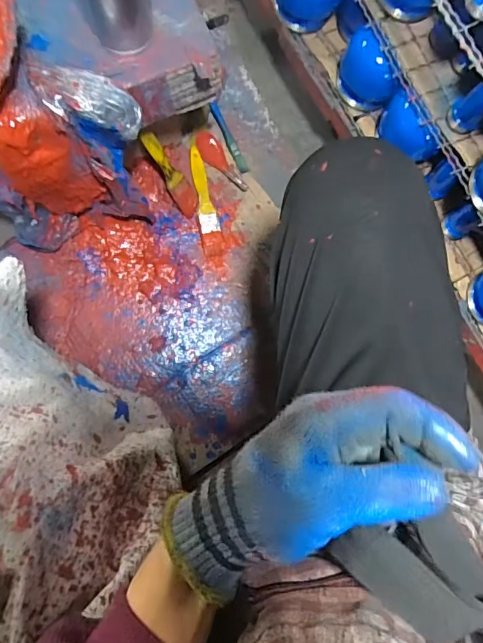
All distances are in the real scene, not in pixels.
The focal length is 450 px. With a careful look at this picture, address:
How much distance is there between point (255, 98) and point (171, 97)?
0.291 metres

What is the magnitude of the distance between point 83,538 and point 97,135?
406 millimetres

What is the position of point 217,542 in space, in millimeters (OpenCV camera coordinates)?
(-12, 109, 221)

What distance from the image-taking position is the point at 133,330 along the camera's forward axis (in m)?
0.700

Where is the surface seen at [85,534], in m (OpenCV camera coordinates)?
(-0.116, 0.158, 0.330)

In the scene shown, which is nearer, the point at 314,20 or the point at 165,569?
the point at 165,569

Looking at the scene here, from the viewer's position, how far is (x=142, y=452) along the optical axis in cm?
40.5

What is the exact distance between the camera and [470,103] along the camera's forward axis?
1.724 feet

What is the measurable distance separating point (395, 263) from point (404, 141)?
0.353 metres

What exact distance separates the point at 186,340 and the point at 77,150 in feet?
1.030

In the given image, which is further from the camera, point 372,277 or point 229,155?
point 229,155

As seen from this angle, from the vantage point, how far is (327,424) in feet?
0.721

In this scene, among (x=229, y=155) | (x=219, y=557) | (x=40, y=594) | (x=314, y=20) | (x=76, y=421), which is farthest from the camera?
(x=229, y=155)

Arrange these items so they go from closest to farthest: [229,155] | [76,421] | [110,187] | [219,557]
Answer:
1. [219,557]
2. [76,421]
3. [110,187]
4. [229,155]

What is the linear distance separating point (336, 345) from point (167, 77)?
1.177 ft

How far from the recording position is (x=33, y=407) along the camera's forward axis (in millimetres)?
353

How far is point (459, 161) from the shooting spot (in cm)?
54.3

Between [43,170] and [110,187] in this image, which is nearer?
[43,170]

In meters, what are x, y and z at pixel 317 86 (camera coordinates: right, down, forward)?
(0.110, -0.342, 0.648)

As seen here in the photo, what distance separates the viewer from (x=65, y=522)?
321mm

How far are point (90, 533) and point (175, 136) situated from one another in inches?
23.20

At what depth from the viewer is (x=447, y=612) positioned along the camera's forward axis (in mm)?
192

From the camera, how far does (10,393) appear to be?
34.2 centimetres
